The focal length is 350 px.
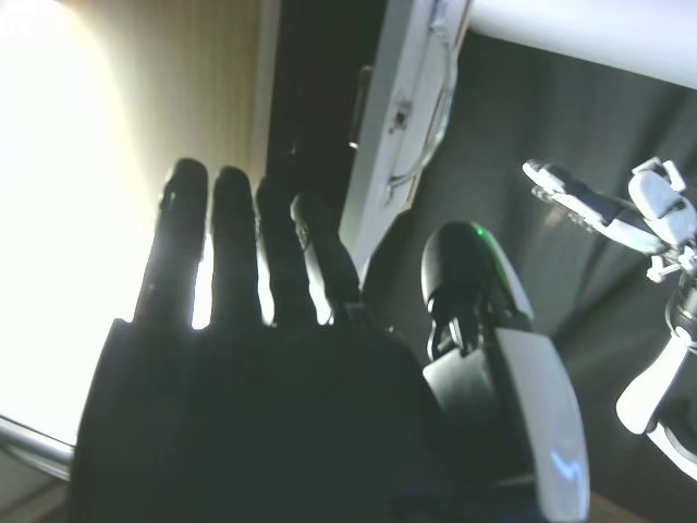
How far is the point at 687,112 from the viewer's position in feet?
2.366

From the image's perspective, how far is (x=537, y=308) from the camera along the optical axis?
0.958 m

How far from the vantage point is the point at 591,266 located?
87.4cm

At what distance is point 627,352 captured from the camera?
0.889 meters

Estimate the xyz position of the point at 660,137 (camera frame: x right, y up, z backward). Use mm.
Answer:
(719, 332, -756)

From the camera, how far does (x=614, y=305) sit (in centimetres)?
87.3

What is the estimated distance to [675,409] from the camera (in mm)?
528

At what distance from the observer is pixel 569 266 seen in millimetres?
898

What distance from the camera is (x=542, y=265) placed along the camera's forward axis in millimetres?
925

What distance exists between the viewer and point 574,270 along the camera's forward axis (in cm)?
89.4

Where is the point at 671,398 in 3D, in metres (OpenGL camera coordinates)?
(0.520, -0.189, -0.528)
